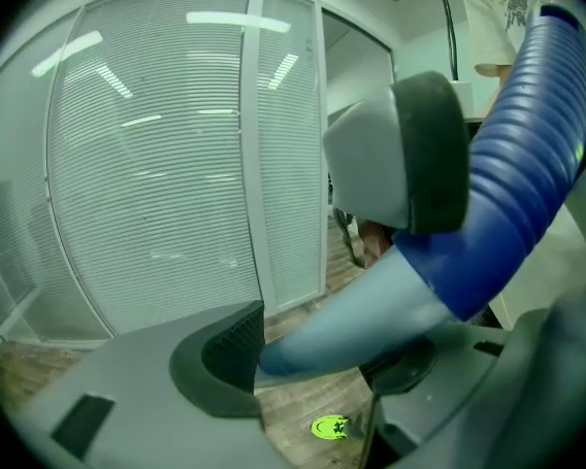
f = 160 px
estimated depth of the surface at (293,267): 114.0 centimetres
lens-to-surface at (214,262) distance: 88.4 centimetres
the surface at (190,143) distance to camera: 63.8 centimetres
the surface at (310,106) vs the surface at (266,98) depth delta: 10.8 centimetres
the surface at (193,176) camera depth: 70.0 centimetres
